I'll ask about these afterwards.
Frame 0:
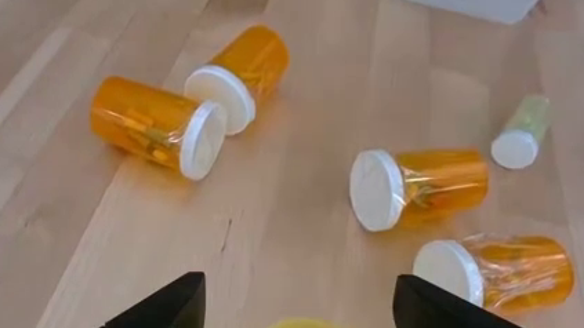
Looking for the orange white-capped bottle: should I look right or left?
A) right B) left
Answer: A) right
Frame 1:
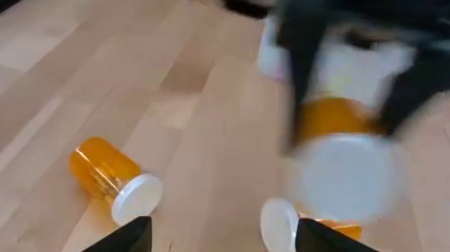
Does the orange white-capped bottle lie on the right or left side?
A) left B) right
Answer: A) left
